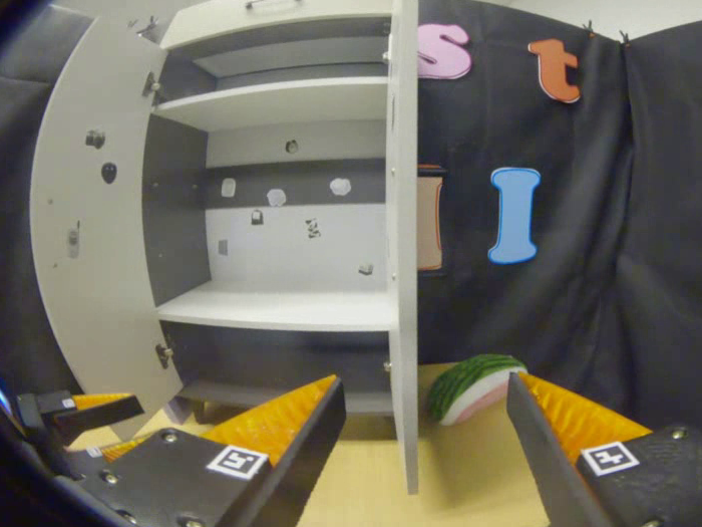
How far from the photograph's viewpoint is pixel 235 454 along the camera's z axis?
0.252 ft

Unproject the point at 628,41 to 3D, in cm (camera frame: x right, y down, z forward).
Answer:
(90.3, -90.4, 52.8)

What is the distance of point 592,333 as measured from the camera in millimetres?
900

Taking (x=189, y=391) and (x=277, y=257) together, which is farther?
(x=277, y=257)

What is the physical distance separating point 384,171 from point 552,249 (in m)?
0.574

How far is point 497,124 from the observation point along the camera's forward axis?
2.434 ft

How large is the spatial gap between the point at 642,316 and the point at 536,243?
0.486m

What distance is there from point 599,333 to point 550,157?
75.8cm

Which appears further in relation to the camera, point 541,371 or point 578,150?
point 541,371

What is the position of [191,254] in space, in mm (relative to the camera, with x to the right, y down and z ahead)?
(-401, -20, 729)

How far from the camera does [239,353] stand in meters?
0.815

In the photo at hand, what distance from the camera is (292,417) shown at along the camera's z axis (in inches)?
4.49

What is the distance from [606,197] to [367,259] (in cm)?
78.1

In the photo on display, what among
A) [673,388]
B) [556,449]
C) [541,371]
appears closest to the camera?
[556,449]

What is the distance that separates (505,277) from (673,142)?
0.743m

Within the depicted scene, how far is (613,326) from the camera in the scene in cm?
85.2

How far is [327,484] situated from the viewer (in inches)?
18.36

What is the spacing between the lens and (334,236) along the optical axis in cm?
79.2

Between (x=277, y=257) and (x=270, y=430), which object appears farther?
(x=277, y=257)

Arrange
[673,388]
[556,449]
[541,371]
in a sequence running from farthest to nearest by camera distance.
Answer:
[541,371]
[673,388]
[556,449]

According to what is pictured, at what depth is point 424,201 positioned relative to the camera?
814mm

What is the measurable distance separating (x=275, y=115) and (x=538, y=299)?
0.941 meters

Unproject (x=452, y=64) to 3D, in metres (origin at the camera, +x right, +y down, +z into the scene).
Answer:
(0.250, -0.632, 0.704)
